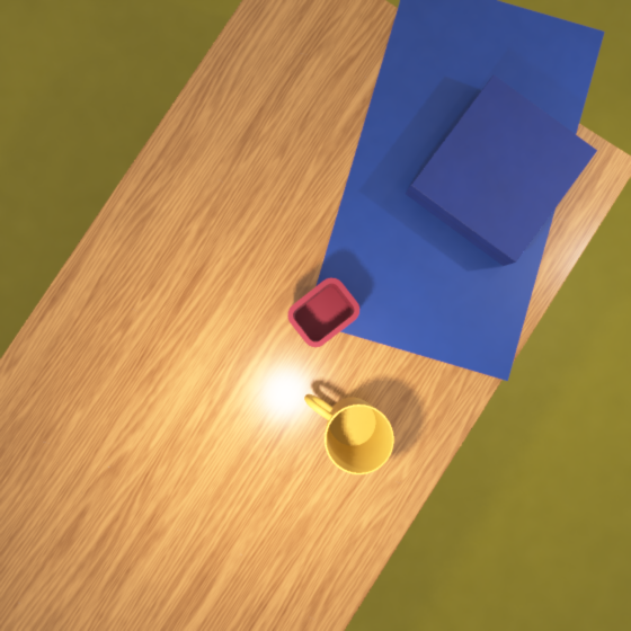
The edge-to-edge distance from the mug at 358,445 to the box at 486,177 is 29.2 cm.
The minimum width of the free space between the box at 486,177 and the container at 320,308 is 17.9 cm.
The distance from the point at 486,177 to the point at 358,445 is 44.2 cm.
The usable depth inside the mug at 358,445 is 8.7 cm.
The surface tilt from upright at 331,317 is 90 deg.
